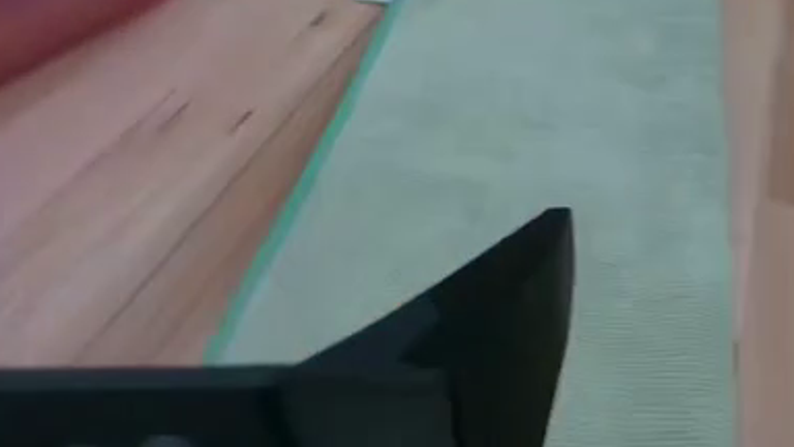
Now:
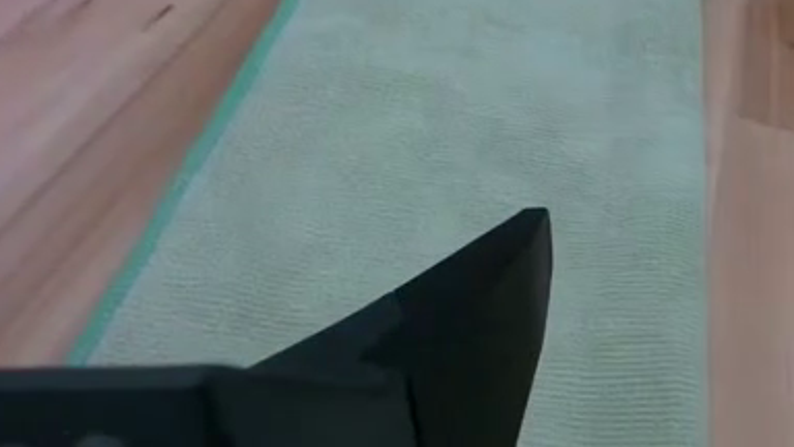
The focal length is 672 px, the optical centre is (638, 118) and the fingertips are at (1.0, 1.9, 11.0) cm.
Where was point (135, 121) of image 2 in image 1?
[218, 222]
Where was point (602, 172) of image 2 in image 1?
[634, 267]
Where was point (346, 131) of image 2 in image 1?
[396, 231]
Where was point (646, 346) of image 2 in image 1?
[679, 442]
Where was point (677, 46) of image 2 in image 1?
[701, 145]
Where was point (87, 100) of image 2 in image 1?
[179, 202]
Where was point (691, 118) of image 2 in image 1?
[717, 213]
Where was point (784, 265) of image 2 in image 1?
out of view
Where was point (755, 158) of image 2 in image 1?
[783, 243]
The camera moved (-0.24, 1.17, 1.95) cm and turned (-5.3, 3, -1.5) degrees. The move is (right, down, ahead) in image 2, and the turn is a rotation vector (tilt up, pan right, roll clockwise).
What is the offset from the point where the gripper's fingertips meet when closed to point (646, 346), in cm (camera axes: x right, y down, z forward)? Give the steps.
Same point in image 1: (679, 442)
Lens distortion: small, but the shift is too small to rely on once the turn is undone
Depth ≈ 21.6 cm
Right of the camera = (x - centre x) · depth / focal length = (646 - 638) · 21.6 / 672 = 0.3 cm
Down from the camera = (y - centre y) · depth / focal length = (346 - 118) · 21.6 / 672 = 7.3 cm
From the fingertips = (right, down, depth) - fingertips = (0.3, 7.3, 21.6) - (1.0, 1.9, 11.0) = (-0.7, 5.4, 10.6) cm
Is that point where the fingertips would close? no
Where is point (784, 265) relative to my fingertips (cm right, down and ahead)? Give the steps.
Same point in image 1: out of view, so can't triangulate
Depth ≈ 24.8 cm
Right of the camera = (x - centre x) · depth / focal length = (784 - 638) · 24.8 / 672 = 5.4 cm
Down from the camera = (y - centre y) · depth / focal length = (265 - 118) · 24.8 / 672 = 5.4 cm
From the fingertips = (right, down, depth) - fingertips = (5.4, 5.4, 24.8) - (1.0, 1.9, 11.0) = (4.4, 3.5, 13.8) cm
Is that point where the fingertips would close? no
